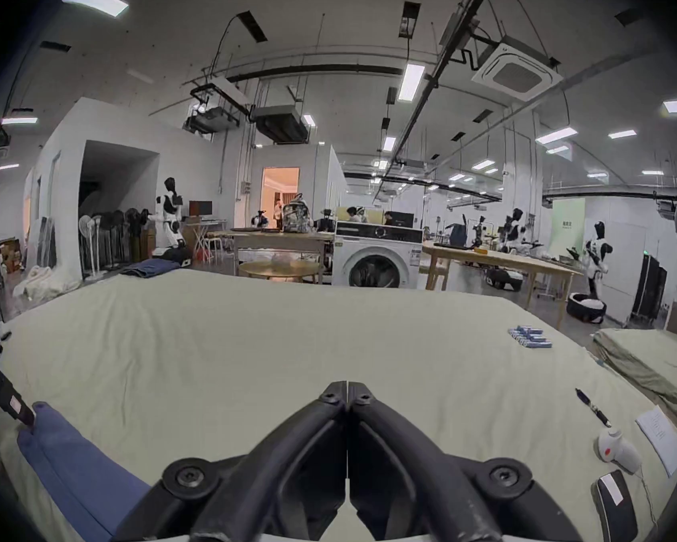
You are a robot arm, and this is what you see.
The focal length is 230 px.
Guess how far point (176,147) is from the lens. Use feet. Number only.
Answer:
13.0
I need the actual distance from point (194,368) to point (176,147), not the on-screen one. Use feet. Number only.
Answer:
19.4
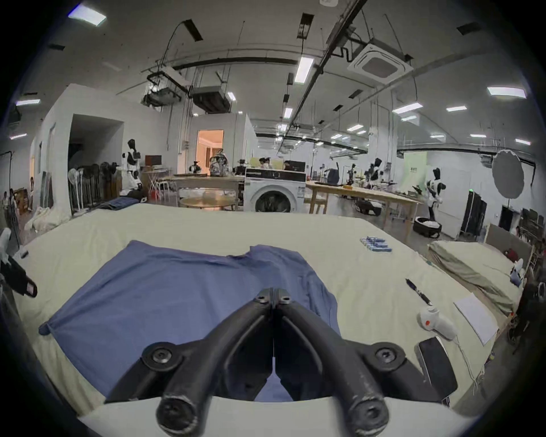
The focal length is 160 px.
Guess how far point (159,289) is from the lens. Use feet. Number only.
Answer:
1.0
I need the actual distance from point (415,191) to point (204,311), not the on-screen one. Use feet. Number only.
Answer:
17.4
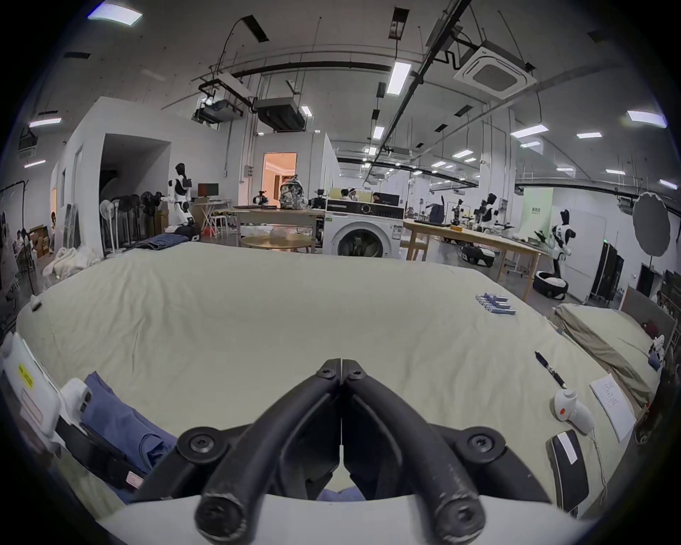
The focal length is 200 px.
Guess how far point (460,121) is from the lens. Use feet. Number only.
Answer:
16.5
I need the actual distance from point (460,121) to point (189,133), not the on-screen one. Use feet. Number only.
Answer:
28.1
